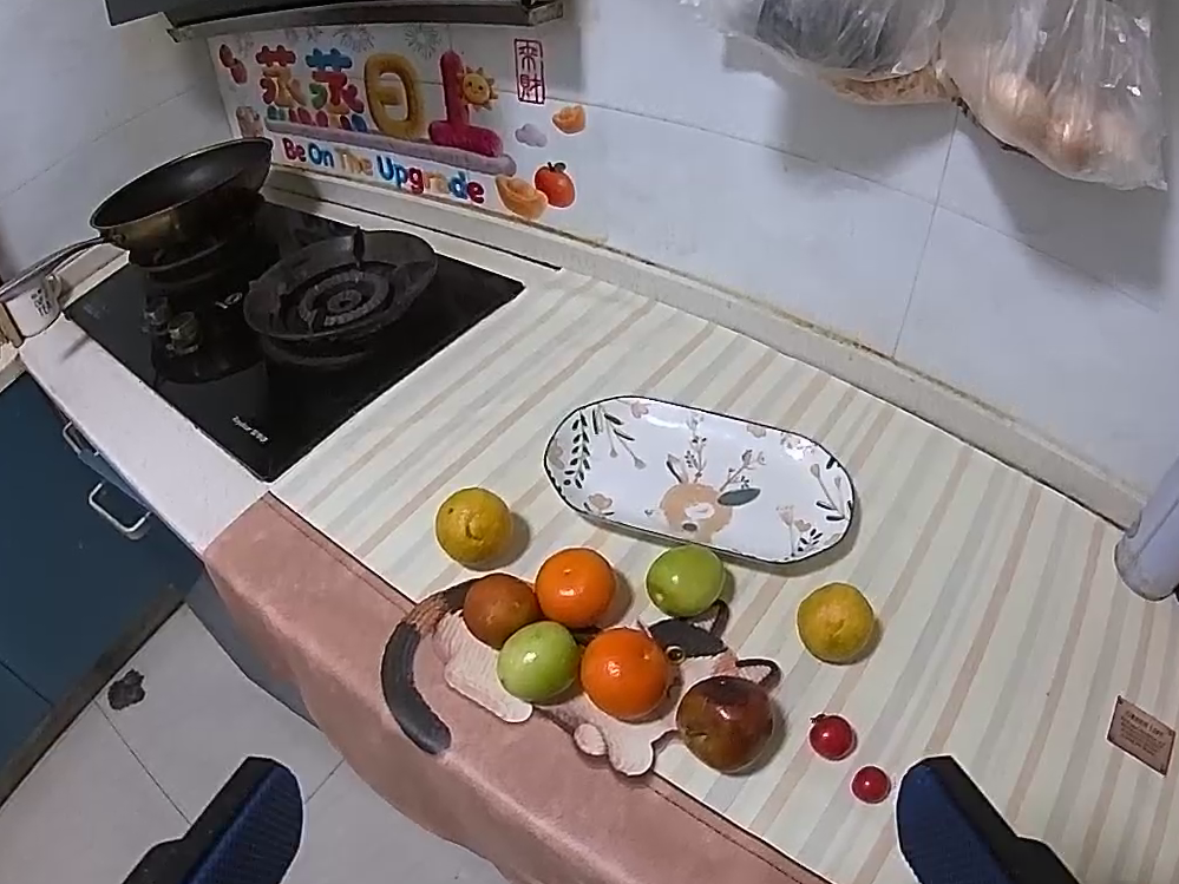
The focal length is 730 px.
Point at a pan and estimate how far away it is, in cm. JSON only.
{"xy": [187, 202], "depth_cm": 80.7}
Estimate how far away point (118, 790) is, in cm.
121.9
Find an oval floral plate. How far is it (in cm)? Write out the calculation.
Pixel: (698, 480)
Endpoints: (547, 442), (857, 520)
Apparent span = sqrt((857 - 547)**2 + (520 - 442)**2) = 320 px
True span ~ 28.5 cm
Depth = focal length * true span / apparent span = 730 * 28.5 / 320 = 65.0 cm
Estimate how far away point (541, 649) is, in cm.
50.2
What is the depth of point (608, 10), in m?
0.586
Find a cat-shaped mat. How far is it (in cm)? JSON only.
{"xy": [473, 669], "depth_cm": 54.7}
